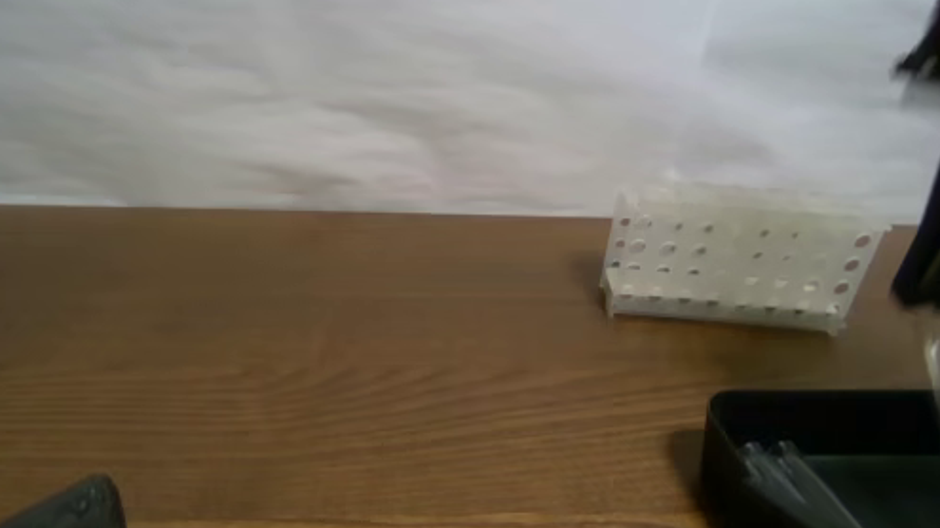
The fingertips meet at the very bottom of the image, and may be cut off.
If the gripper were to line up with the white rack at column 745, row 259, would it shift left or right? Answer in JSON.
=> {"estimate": "right"}
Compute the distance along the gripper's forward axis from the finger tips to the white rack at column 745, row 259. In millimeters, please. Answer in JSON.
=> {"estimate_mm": 365}
